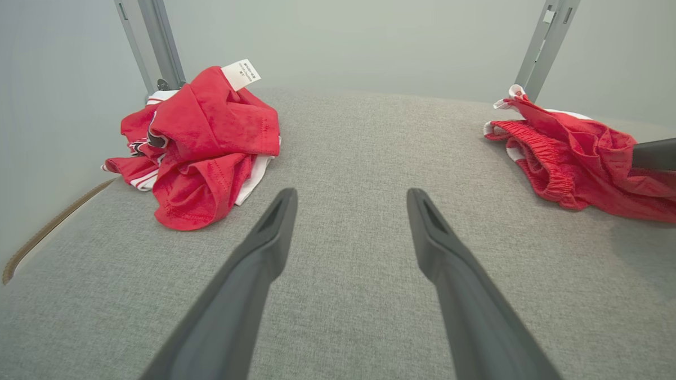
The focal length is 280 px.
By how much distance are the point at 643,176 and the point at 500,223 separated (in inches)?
5.07

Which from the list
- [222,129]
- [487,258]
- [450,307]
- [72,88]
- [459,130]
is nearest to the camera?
[450,307]

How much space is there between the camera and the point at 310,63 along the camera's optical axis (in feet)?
2.504

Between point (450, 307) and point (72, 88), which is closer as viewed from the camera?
point (450, 307)

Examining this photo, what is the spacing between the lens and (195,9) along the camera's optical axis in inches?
28.19

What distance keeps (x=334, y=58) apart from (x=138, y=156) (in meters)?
0.594

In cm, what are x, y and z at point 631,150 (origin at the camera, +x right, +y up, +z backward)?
(24.8, 3.3, -21.6)

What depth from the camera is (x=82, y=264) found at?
21.4 centimetres

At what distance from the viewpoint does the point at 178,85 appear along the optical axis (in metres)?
0.842

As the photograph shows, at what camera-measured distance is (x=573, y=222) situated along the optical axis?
234 mm

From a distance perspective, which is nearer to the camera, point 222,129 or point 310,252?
point 310,252

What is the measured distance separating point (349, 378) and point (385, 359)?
2.4 cm

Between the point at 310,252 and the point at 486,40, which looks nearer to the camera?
the point at 310,252

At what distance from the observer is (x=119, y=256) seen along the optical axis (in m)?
0.217

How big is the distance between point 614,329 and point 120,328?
1.089 ft

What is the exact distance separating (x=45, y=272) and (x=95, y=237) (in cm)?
4.2

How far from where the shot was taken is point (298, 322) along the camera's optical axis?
0.600ft

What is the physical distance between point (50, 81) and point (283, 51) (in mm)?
501

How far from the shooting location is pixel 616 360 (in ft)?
0.534

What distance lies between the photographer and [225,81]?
27.2cm

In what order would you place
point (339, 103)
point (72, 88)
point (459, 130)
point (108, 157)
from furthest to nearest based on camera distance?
point (108, 157), point (72, 88), point (339, 103), point (459, 130)

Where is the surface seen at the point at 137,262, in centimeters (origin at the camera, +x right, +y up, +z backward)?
(-15.4, -5.6, -21.1)

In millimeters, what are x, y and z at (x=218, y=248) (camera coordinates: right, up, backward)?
(-94, -46, -219)
